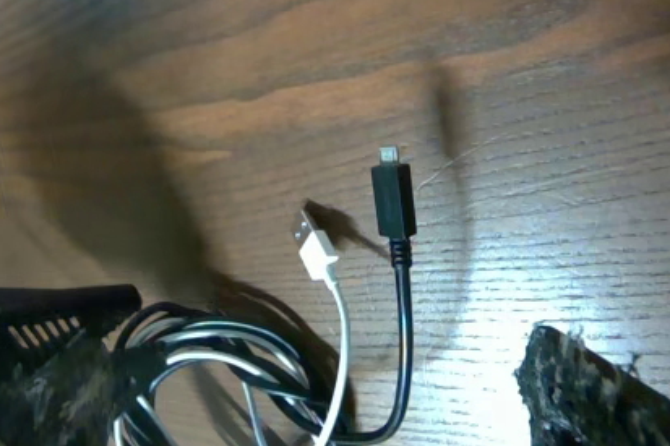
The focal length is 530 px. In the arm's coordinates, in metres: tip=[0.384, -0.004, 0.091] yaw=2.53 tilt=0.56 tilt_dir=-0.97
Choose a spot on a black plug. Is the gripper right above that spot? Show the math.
Black plug: pixel (391, 200)
Going straight down, the gripper lands at: (456, 239)
Error right in the image ≈ -0.009 m
Error up in the image ≈ 0.020 m
Image right, in the arm's axes = (cos(yaw), sin(yaw)) = (cos(2.53), sin(2.53)) = (-0.819, 0.574)
Image up, in the arm's axes = (-sin(yaw), cos(yaw)) = (-0.574, -0.819)
Move = error right × image right + error up × image up = -0.009 × (-0.819, 0.574) + 0.020 × (-0.574, -0.819) = (-0.004, -0.022) m
Target = tip + move = (0.384, -0.004) + (-0.004, -0.022) = (0.380, -0.026) m
Distance to move = √((-0.004)² + (-0.022)²) = 0.022 m
Lined up (within 0.02 m)? 0.022 ≥ 0.02, so no
